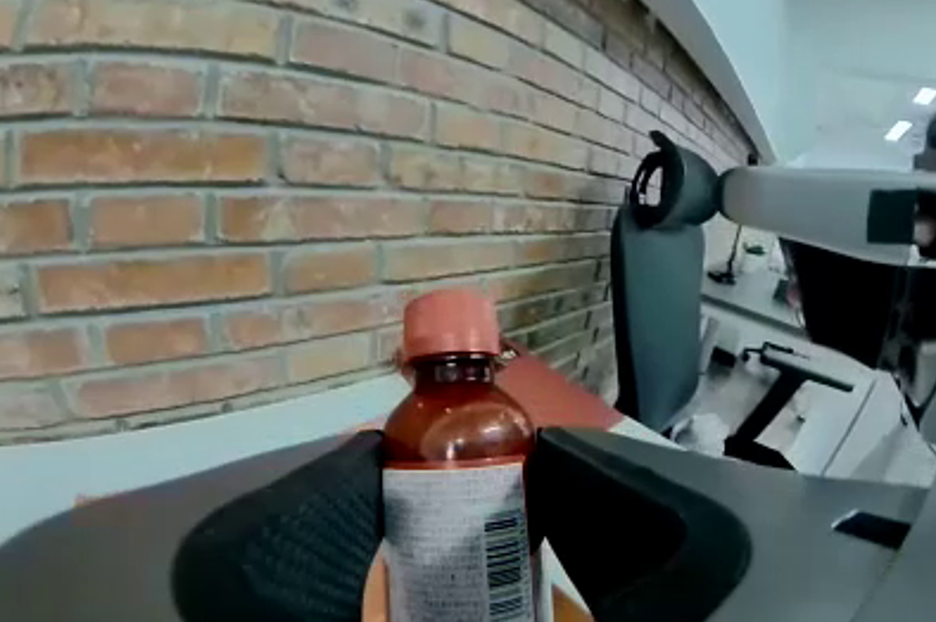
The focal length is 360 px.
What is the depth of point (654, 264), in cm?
54.6
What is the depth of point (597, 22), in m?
0.55
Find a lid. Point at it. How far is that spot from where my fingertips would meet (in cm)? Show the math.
Where the fingertips would meet: at (478, 424), depth ≈ 11.0 cm
Lid: at (443, 321), depth ≈ 9.7 cm
Ahead = object depth − fingertip depth = 9.7 − 11.0 = -1.3 cm
Right of the fingertips ≈ -1.1 cm
Down from the fingertips ≈ -3.6 cm
Total distance = √(ahead² + right² + down²) = √((-1.3)² + (-1.1)² + (-3.6)²) = 4.0 cm
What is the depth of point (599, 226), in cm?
71.2
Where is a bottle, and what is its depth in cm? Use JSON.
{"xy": [490, 580], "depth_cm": 7.1}
